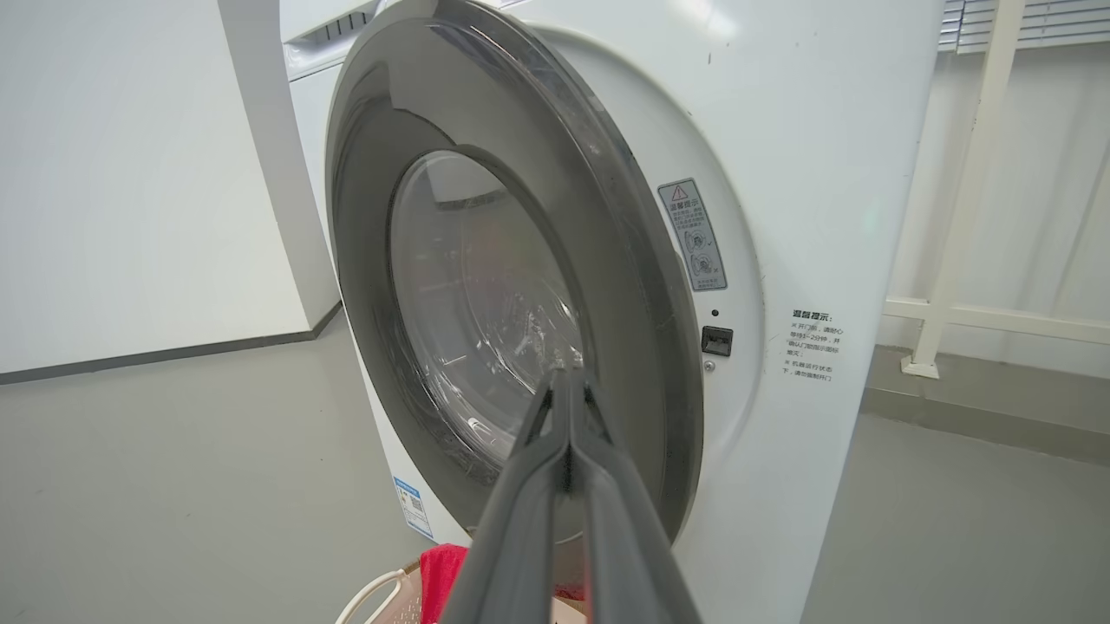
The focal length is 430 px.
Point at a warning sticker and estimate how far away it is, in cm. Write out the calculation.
Pixel: (694, 235)
Endpoints: (675, 182), (713, 289)
Size in pixels = √((713 − 675)² + (289 − 182)²) = 114 px
Actual size ≈ 8.0 cm
Distance from the camera = focal length × actual size ÷ size in pixels = 430 × 8.0 ÷ 114 = 30.2 cm
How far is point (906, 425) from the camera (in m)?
0.93
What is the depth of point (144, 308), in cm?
168.0
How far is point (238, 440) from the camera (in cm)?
109.4
